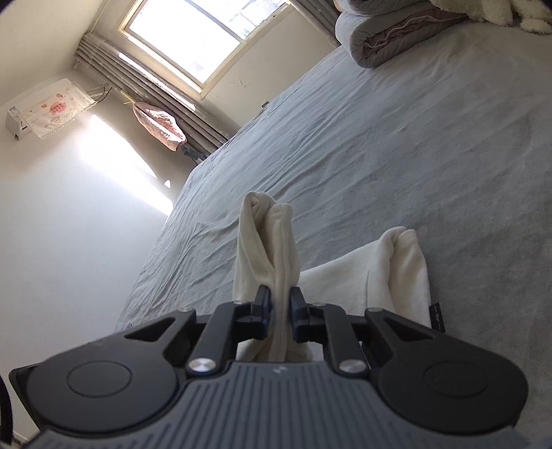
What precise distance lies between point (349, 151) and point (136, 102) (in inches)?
103.64

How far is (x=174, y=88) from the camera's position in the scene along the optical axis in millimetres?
2256

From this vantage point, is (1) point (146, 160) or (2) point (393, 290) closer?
(2) point (393, 290)

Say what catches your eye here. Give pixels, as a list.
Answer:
- window [207,35]
- white garment [272,249]

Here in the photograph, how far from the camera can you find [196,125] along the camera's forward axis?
243.9 centimetres

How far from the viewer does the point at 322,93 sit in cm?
72.9

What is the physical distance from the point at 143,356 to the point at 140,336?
17mm

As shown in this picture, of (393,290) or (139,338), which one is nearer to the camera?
(139,338)

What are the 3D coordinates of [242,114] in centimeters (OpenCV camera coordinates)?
(-37.3, -119.7, 248.1)

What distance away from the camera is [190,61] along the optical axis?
2.185 metres

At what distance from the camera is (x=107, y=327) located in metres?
1.431

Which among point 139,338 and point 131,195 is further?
point 131,195

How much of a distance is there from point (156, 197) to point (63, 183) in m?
0.934

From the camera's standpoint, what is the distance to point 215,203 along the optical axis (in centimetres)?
84.9

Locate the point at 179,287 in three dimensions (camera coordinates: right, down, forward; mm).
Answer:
(-259, 153, 629)

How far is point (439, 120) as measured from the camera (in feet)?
0.885

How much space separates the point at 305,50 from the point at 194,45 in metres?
1.162

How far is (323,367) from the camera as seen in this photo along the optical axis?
2.20 inches
